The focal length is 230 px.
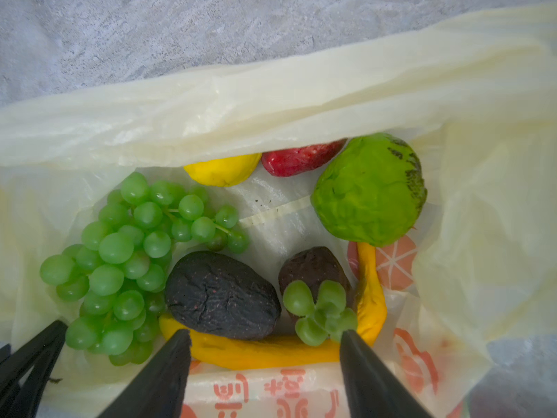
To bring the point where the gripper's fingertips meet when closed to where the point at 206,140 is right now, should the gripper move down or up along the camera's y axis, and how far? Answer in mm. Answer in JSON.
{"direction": "up", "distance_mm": 76}

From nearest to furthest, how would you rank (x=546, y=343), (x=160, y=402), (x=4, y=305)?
(x=160, y=402) < (x=4, y=305) < (x=546, y=343)

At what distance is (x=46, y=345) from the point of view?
0.136 meters

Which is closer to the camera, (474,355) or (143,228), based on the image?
(474,355)

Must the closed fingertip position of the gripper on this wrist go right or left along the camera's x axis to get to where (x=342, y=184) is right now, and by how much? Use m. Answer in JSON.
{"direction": "right", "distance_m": 0.042}

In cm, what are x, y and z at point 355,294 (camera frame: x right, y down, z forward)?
(6.0, 6.2, 18.7)

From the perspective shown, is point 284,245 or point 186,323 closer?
point 186,323

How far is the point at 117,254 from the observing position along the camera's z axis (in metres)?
0.143

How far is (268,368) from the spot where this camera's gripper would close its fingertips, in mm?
81

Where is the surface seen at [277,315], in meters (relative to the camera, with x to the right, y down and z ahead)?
(-0.001, 0.073, 0.171)

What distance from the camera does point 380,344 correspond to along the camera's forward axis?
0.181 m

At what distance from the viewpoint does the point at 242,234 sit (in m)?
0.197

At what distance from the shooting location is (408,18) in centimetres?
21.6

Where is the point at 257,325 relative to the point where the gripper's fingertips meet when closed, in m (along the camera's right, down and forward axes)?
(-0.012, 0.026, 0.069)

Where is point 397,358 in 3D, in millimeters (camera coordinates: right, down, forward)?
(83, 98, 167)

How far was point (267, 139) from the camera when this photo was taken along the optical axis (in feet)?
0.294

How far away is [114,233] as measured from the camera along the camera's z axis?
146mm

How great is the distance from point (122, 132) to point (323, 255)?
0.139 metres

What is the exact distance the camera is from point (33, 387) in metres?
0.131

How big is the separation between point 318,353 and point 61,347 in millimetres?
170

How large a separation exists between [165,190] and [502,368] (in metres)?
0.303

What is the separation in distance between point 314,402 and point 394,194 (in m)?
0.130

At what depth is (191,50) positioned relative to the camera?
21.4cm

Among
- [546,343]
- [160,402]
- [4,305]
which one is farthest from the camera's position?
[546,343]

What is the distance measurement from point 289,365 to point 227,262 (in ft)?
0.259

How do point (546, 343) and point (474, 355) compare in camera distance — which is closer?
point (474, 355)

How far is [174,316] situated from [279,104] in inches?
5.92
